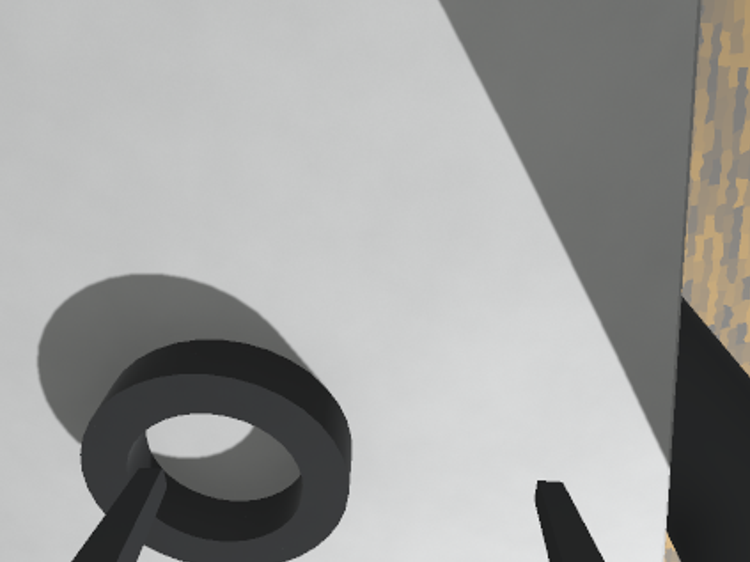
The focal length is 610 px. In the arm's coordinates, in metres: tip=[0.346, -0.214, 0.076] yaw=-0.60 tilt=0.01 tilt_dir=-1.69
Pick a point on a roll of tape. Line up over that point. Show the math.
Roll of tape: at (238, 394)
Spot straight below the gripper: (361, 301)
Error right in the picture ~ -0.048 m
Error up in the picture ~ -0.028 m
Picture right, in the arm's axes = (cos(yaw), sin(yaw)) = (cos(-0.60), sin(-0.60)) = (0.825, -0.565)
Picture up, in the arm's axes = (-sin(yaw), cos(yaw)) = (0.565, 0.825)
Move = error right * picture right + error up * picture up = -0.048 * (0.825, -0.565) + (-0.028) * (0.565, 0.825) = (-0.055, 0.004) m
Target = tip + move = (0.346, -0.214) + (-0.055, 0.004) = (0.291, -0.210) m
Length of the move = sqrt((-0.055)**2 + 0.004**2) = 0.055 m
Lined up already (within 0.02 m)? 0.055 >= 0.02, so no
